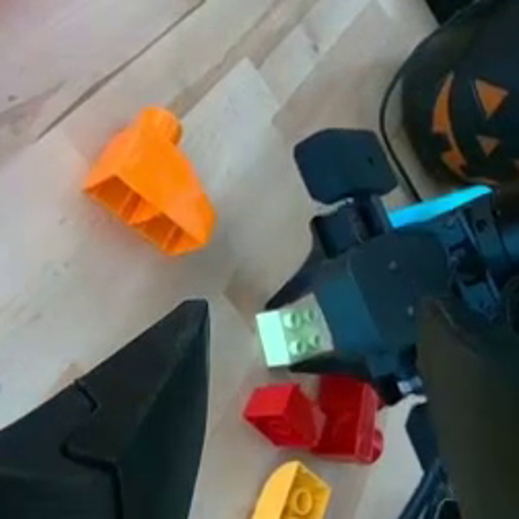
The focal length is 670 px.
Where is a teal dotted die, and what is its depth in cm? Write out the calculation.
Pixel: (293, 332)
Opposite edges: (288, 310), (300, 360)
Span in the image = sqrt((300 - 288)^2 + (360 - 310)^2) = 51 px
Real span: about 3.0 cm
Depth = focal length * real span / span in the image = 670 * 3.0 / 51 = 39.4 cm
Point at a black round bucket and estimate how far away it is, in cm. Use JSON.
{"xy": [509, 68], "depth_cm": 48.3}
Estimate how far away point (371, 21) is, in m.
0.58
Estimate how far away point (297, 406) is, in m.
0.37
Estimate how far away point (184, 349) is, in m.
0.09
